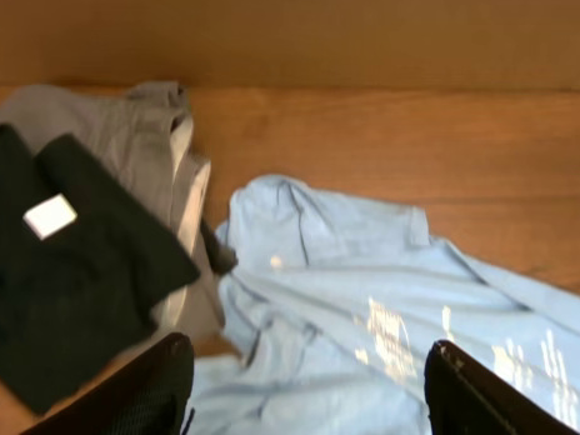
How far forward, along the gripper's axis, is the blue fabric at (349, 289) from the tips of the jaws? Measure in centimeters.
31.7cm.
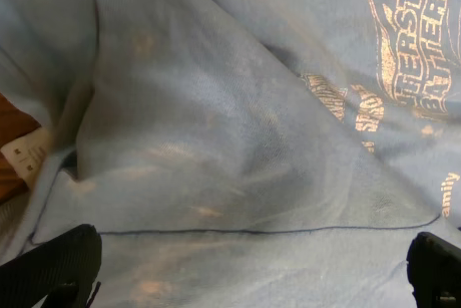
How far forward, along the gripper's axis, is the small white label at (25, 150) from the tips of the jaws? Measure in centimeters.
5.2cm.
